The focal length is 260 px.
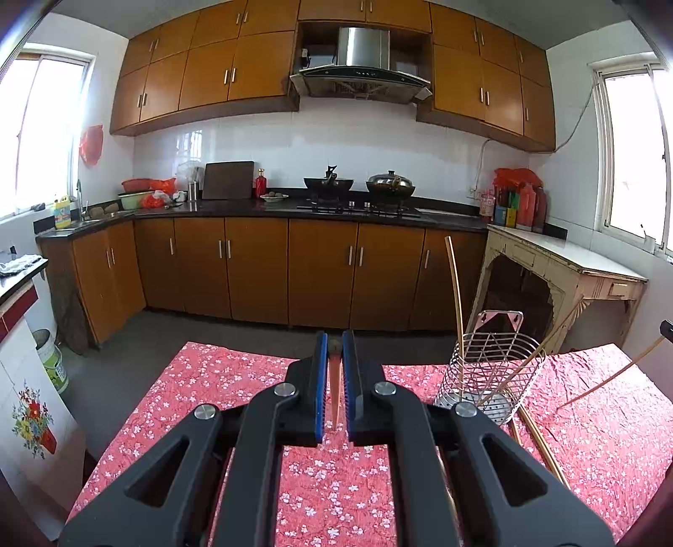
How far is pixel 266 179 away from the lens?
5.972ft

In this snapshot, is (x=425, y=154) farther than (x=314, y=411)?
Yes

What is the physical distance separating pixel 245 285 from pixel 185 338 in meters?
0.520

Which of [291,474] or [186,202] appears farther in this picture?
[186,202]

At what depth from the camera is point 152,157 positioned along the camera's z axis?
1.784 metres

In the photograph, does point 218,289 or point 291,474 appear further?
point 218,289

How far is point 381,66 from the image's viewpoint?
50.89 inches

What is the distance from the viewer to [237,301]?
157.8cm

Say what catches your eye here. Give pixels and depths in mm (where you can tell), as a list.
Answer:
- chopstick (336, 386)
- red floral table (327, 483): 234 mm

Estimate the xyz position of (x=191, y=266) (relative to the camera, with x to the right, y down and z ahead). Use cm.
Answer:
(-93.5, -4.3, 149.8)

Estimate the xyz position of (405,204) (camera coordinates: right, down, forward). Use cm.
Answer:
(53.6, -53.0, 191.4)

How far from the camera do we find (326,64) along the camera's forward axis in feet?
5.051

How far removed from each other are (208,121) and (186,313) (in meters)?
1.554

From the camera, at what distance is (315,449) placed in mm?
282

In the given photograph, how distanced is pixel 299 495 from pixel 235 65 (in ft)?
6.681

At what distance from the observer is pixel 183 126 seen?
5.603 ft

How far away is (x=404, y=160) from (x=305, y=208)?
907 mm

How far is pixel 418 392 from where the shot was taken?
1.267 feet
